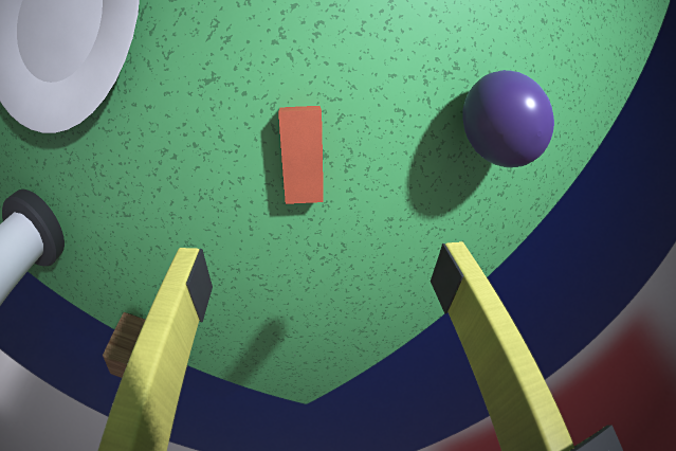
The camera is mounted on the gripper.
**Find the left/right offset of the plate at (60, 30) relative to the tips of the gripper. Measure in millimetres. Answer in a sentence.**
The sideways correction needed to align the end effector with the plate at (60, 30) is 196 mm to the left.

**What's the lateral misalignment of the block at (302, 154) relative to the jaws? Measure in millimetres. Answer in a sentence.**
Compared with the fingertips, the block at (302, 154) sits off to the side by 9 mm to the left.

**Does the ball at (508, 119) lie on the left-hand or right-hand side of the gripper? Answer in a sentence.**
Horizontally, the ball at (508, 119) is offset from the gripper to the right.

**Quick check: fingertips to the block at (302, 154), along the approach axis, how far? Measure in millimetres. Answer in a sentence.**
The fingertips would draw even with the block at (302, 154) after a forward move of 89 mm.

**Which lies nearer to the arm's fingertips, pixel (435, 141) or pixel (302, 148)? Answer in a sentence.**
For pixel (435, 141) versus pixel (302, 148), the item nearer the tool tip is pixel (302, 148).

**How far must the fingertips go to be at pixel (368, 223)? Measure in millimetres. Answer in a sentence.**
Measured from the fingertips, pixel (368, 223) is 122 mm away.

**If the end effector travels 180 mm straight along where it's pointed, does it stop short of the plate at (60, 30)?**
no

